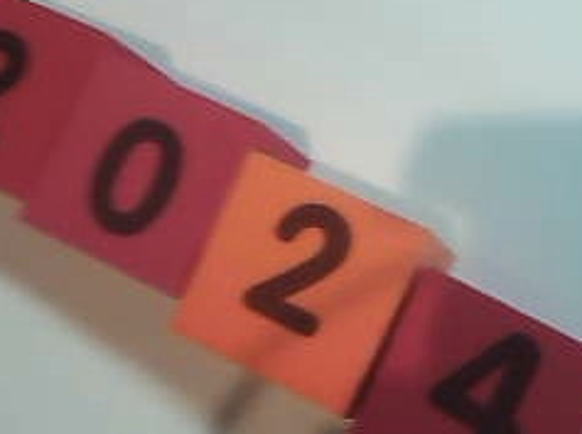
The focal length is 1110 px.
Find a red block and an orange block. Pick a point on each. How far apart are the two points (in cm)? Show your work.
Red block: pixel (482, 398), depth: about 26.0 cm
Orange block: pixel (303, 275), depth: about 27.4 cm
Difference across the image: about 5.0 cm
Depth difference = 27.4 - 26.0 = 1.4 cm
Straight-line distance = sqrt(difference across the image^2 + depth difference^2) = sqrt(5.0^2 + 1.4^2) = 5.2 cm
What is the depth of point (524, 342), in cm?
26.0
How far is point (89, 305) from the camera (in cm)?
33.7
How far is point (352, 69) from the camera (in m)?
0.334
